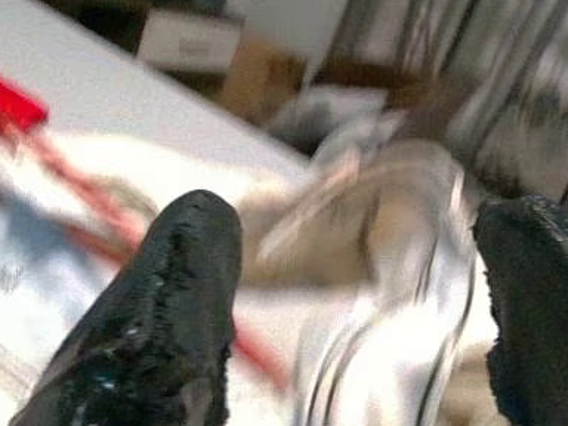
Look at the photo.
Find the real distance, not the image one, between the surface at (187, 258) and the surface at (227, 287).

1.0 cm

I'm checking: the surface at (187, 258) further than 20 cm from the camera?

no

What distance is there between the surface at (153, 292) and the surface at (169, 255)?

0.7 cm

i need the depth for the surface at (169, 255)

7.6 cm

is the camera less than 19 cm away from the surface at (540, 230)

yes

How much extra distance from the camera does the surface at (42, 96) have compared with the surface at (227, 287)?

68.3 cm

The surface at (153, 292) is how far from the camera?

7.0 cm

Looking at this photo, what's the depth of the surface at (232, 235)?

8.8 cm

